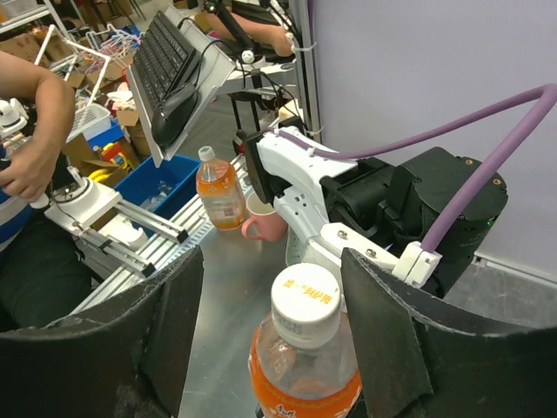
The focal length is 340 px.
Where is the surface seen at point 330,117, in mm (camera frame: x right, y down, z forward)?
(110, -192, 703)

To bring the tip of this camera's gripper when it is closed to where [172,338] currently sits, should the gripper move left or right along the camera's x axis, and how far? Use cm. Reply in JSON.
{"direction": "left", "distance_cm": 3.0}

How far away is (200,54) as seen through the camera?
1.756 ft

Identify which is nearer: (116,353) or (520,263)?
(116,353)

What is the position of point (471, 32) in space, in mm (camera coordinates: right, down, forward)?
(268, -245, 465)

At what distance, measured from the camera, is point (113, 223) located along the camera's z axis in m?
0.890

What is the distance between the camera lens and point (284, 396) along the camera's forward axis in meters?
0.161

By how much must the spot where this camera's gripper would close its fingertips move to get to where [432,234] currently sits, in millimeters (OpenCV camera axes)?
(79, -9, 18)

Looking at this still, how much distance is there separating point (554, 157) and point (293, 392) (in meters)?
0.562

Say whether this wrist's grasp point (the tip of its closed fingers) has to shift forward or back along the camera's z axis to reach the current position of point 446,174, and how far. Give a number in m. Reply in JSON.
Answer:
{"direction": "forward", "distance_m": 0.074}

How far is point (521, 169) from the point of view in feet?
1.794

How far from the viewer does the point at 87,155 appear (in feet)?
7.118

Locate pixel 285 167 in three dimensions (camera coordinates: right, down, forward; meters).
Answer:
(0.011, -0.054, 0.433)

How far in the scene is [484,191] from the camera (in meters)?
0.210

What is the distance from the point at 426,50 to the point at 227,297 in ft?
1.827

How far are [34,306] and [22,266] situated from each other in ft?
0.408

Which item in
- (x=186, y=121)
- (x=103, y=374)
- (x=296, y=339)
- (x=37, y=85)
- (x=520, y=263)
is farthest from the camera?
(x=37, y=85)

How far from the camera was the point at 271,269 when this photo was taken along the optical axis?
711mm

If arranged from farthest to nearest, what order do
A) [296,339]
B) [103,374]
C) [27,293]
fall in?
[27,293] > [296,339] > [103,374]

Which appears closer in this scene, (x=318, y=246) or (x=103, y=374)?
(x=103, y=374)

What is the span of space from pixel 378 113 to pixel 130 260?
61.3 cm

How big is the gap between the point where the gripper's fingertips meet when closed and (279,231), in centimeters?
58.0

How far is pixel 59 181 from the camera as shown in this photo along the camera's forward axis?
0.841 m

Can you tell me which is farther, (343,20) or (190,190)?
(190,190)

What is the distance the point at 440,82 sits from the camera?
1.739 feet

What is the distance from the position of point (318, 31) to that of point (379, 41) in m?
0.112

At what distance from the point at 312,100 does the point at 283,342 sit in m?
0.591
